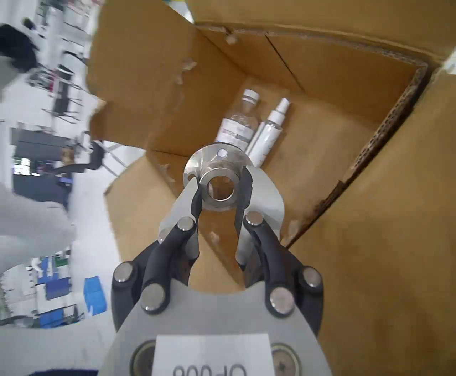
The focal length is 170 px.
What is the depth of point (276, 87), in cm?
31.9
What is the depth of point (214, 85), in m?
0.336
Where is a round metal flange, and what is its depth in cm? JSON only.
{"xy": [230, 157], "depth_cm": 13.0}
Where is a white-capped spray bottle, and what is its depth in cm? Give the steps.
Location: (269, 129)
Edge pixels: (259, 125), (278, 136)
Span in pixels = sqrt((278 - 259)^2 + (136 - 125)^2) = 22 px
Physical span: about 3.8 cm
Depth = focal length * physical span / span in pixels = 170 * 3.8 / 22 = 29.4 cm
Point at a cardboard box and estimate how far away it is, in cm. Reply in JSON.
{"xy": [353, 66], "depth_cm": 13.8}
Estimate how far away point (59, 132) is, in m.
3.792
